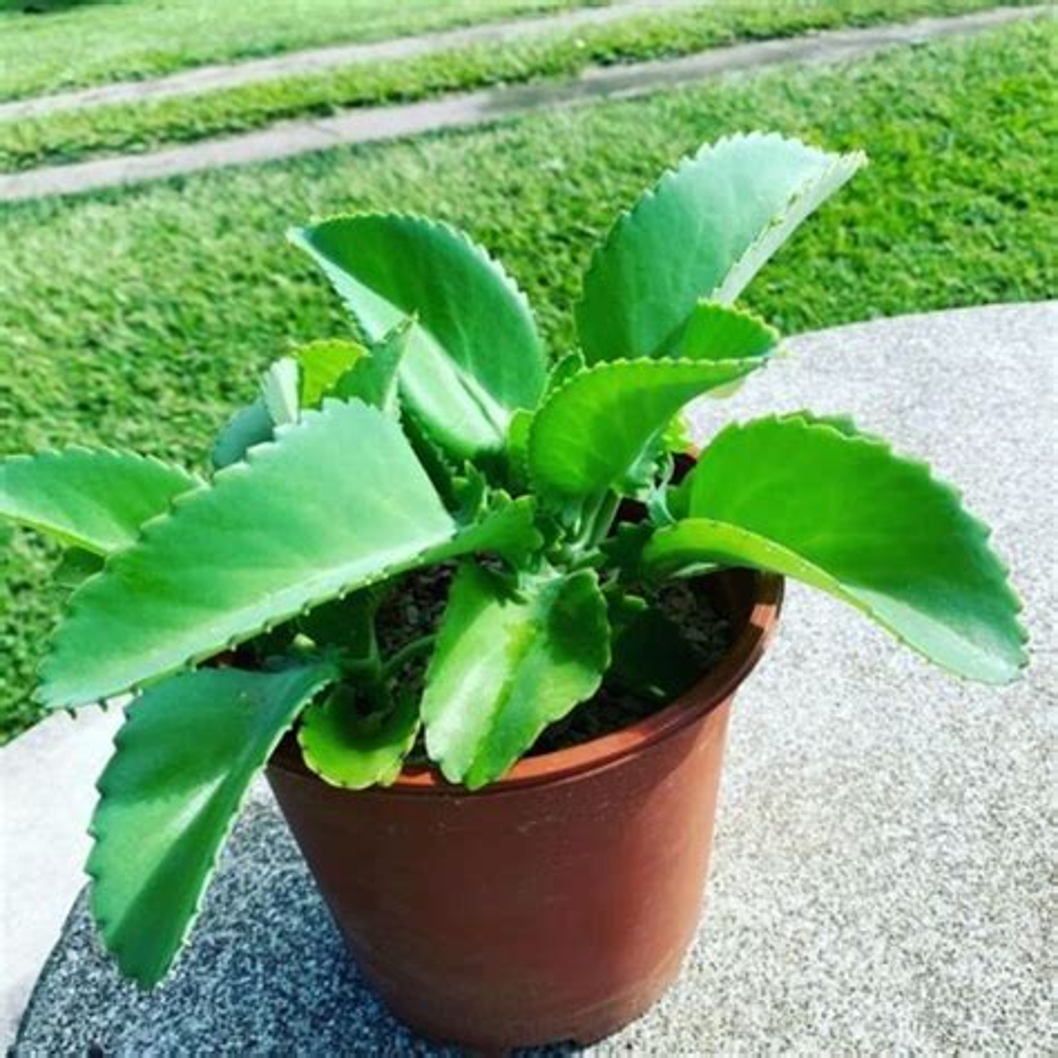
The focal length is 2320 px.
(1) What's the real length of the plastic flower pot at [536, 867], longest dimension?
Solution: 17.7cm.
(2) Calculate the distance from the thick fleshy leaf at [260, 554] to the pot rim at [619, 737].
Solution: 14.5cm.
